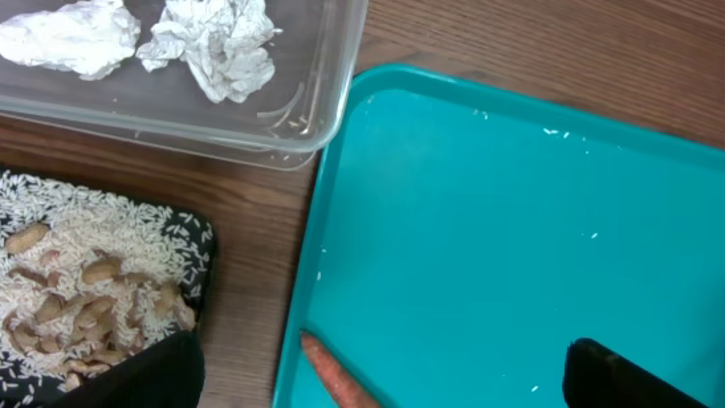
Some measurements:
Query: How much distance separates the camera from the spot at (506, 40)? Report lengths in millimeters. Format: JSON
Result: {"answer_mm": 319}
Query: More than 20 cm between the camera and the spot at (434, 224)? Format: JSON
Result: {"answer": true}
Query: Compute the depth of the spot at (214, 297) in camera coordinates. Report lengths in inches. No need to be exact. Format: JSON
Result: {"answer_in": 12}
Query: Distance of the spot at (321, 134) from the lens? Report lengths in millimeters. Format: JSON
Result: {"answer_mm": 204}
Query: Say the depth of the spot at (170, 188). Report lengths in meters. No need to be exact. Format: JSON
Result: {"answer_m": 0.30}
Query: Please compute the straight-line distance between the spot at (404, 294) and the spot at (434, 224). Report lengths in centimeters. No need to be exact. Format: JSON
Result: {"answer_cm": 6}
